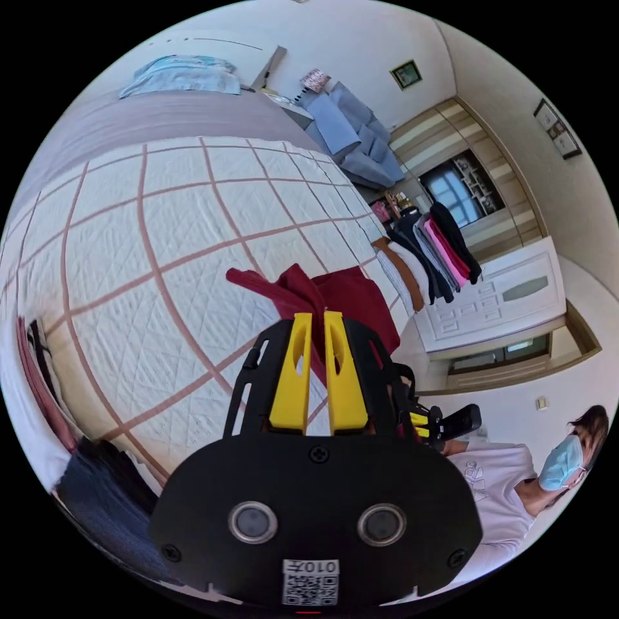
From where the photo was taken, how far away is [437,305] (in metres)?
2.15

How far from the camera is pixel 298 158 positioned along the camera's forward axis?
648mm

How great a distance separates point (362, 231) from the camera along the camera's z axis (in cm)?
75.7

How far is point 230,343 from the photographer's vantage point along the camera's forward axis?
0.31 meters

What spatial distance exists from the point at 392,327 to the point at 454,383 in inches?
143.50

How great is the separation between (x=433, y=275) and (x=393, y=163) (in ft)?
11.47

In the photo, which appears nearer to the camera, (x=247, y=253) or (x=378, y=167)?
(x=247, y=253)

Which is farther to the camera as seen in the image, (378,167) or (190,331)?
(378,167)

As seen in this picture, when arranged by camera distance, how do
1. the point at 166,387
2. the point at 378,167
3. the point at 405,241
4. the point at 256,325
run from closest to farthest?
1. the point at 166,387
2. the point at 256,325
3. the point at 405,241
4. the point at 378,167

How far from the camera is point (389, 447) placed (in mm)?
46

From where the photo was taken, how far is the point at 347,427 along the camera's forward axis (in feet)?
0.20

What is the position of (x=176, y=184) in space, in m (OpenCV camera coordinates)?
(-0.336, -0.325, 0.294)

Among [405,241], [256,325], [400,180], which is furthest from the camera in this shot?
[400,180]

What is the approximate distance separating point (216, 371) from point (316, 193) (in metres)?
0.71

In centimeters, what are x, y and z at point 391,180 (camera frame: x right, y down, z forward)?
(144.9, -251.2, 261.0)

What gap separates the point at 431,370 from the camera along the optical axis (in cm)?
251.3

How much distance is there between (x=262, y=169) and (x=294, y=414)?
707mm

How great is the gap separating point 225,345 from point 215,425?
0.467 feet

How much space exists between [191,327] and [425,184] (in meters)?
4.45

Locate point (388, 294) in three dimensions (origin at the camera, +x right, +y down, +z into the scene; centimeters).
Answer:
(32.1, -9.2, 72.9)

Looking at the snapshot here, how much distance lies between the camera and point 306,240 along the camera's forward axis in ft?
1.68

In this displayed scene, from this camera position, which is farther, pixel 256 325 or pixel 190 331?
pixel 256 325

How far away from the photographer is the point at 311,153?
74.0cm
